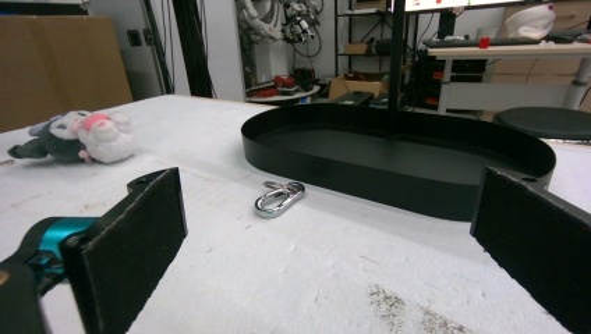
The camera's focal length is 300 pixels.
### Who is nearer to the camera, the clip @ column 279, row 196 or point column 370, row 80?
clip @ column 279, row 196

### Tell me which of the tray @ column 389, row 173 and point column 477, row 89 sits nearer to the lens.
tray @ column 389, row 173

### Give the range difference of point column 119, row 20 relative to point column 382, row 312. Use centimeters. Leave out the unit.
195.3

### What is the distance between the camera and point column 296, row 203 in centimeters? Leave out the unit.
24.5

### What distance is there between the clip @ column 279, row 196 and the tray @ column 389, row 173 in centimeters? Leave out the unit.
9.1

### I want to know how far point column 96, row 120 is from the camera. Use centimeters. Leave out the unit.
32.8

### Compute the depth of point column 470, row 18 in camera coordinates. Use centimeters. Leave out the unit.
191.0

### Taking depth into account, what's the distance between point column 382, row 312 and point column 470, row 18 in centimeters? Leave out the unit.
229.4

